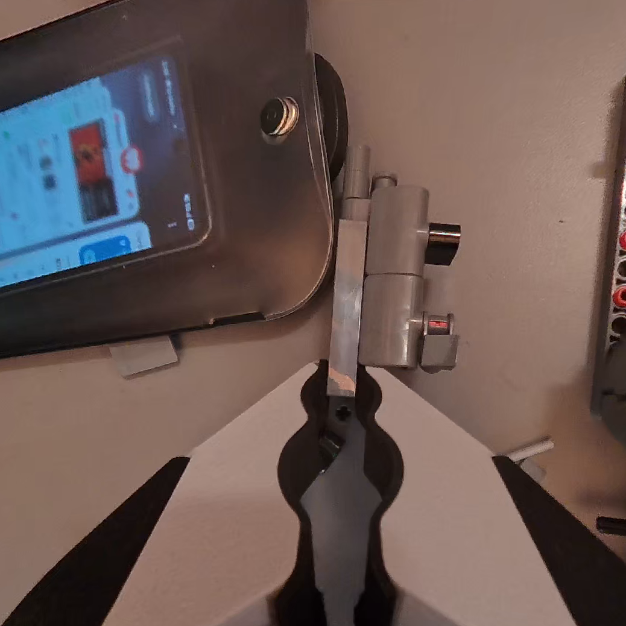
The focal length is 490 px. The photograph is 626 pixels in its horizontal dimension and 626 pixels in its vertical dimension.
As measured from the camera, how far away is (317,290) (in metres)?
0.154

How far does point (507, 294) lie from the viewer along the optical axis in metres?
0.153

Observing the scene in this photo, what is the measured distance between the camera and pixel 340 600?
5.90 inches

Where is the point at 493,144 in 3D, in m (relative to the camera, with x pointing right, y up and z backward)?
(0.057, 0.049, -0.162)

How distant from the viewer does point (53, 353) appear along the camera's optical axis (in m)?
0.194

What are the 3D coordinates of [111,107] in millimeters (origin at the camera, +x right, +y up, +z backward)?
(-65, 63, -181)

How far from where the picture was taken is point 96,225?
0.579 ft

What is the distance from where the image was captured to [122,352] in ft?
0.590

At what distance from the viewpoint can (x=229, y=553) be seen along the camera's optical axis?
0.070 m

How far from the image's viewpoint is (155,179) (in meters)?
0.172

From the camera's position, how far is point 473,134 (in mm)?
164
